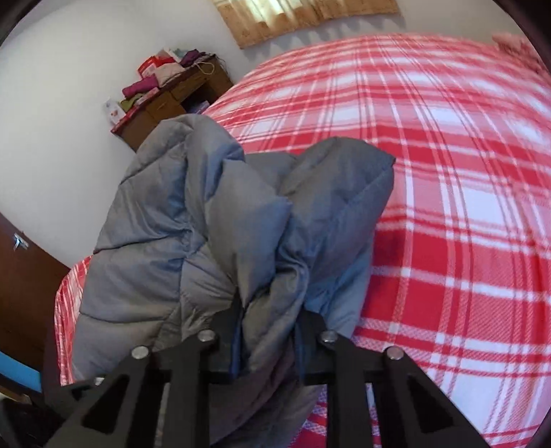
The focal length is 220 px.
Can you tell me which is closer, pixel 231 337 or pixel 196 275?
pixel 231 337

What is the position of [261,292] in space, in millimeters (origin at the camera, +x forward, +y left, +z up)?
(96, 6, -31)

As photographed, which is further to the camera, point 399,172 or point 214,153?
point 399,172

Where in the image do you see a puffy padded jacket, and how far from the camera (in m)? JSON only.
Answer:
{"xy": [215, 224], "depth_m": 0.110}

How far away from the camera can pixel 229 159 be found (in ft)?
0.408

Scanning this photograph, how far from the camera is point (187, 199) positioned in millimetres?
128

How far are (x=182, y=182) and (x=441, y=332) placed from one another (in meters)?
0.193

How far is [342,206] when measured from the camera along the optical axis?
0.356ft

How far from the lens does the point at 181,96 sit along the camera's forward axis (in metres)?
1.395

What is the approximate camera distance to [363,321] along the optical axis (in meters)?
0.126

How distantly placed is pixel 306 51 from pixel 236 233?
106.4cm

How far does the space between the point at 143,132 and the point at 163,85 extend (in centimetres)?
42.6

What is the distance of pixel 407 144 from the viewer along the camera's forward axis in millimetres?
204

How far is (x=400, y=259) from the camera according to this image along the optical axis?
0.139 meters

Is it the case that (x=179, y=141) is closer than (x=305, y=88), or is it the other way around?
(x=179, y=141)

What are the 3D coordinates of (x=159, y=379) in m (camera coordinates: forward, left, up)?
(0.057, 0.043, -0.057)

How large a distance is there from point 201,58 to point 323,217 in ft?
7.085

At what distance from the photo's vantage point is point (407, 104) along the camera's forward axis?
25.0cm

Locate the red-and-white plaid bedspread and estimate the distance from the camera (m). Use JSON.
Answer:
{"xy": [452, 209], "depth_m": 0.140}

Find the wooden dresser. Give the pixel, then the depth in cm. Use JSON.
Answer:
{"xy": [169, 105], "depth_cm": 130.8}
